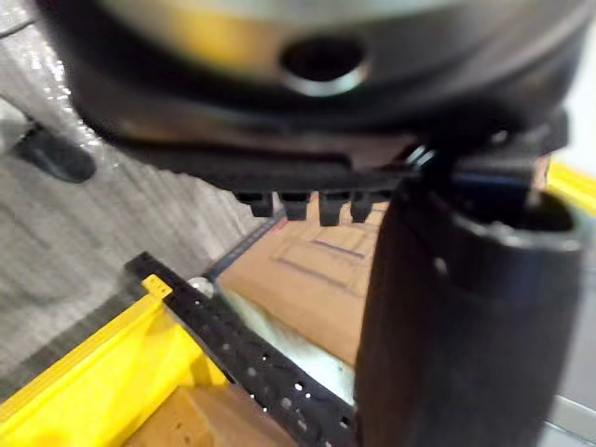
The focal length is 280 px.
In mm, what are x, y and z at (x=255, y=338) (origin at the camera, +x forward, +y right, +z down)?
(363, -71, 126)

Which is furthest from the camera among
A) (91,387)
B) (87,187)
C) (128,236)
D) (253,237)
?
(253,237)

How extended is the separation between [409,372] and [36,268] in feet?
2.425

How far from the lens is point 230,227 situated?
32.57 inches

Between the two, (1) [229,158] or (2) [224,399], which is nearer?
(1) [229,158]

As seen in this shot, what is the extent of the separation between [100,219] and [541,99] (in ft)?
2.402

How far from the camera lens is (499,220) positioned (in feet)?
0.172

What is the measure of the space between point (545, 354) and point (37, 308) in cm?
79.2

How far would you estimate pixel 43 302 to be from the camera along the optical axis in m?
0.564

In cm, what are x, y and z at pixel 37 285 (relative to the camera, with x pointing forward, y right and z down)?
(54.9, -54.3, 8.5)

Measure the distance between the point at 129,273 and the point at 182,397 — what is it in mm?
326

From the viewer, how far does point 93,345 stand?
45.6 cm

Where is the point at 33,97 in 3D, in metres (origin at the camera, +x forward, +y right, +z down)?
(0.456, -0.466, -0.246)

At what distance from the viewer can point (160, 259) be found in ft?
2.319

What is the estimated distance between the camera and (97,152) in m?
0.553

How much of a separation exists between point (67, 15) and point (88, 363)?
566mm

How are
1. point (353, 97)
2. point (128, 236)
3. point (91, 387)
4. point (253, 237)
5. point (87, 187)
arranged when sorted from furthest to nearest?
point (253, 237)
point (128, 236)
point (87, 187)
point (91, 387)
point (353, 97)

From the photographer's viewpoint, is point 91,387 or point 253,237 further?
point 253,237

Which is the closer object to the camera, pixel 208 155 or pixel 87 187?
pixel 208 155

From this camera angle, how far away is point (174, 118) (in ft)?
0.160

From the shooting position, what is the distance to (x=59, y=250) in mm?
559

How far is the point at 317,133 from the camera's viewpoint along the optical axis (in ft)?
0.166

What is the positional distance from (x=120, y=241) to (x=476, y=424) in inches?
29.17
